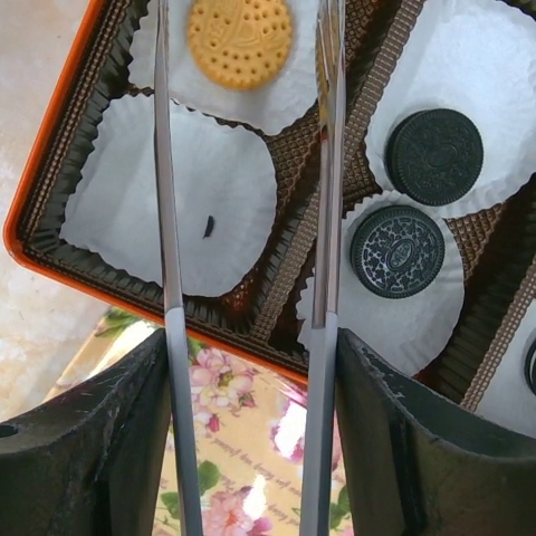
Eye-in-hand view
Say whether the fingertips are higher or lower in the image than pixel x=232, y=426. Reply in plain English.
In the image, the fingertips appear higher than pixel x=232, y=426.
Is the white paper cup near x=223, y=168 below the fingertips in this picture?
No.
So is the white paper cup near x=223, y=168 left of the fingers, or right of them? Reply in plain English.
The white paper cup near x=223, y=168 lies to the gripper's left.
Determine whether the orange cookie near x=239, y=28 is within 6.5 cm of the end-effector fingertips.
No
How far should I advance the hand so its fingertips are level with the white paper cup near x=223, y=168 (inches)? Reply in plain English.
Only counting the approach direction, the white paper cup near x=223, y=168 is forward of the fingertip plane by 4 in.
